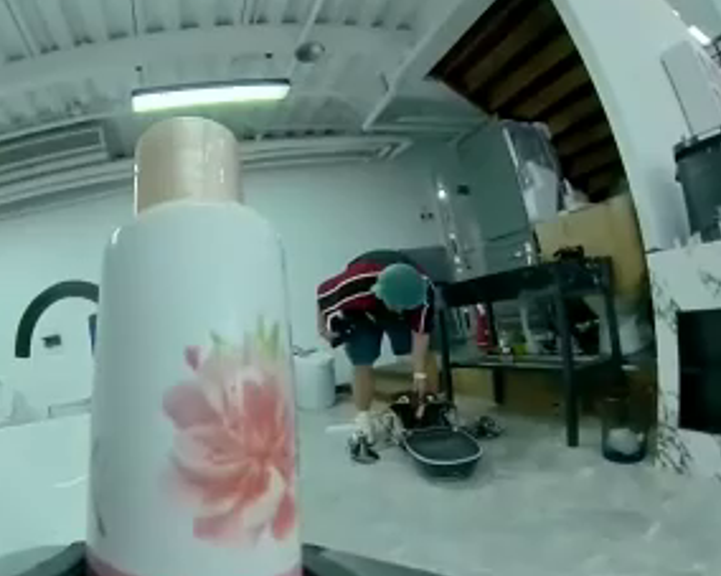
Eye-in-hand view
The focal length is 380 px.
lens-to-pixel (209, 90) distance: 8.3 ft
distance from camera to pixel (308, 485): 5.7 ft
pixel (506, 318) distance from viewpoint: 8.9 ft
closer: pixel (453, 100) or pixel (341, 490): Pixel (341, 490)
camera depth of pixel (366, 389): 7.6 ft
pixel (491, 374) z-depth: 9.9 ft
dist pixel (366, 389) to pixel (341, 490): 2.4 ft
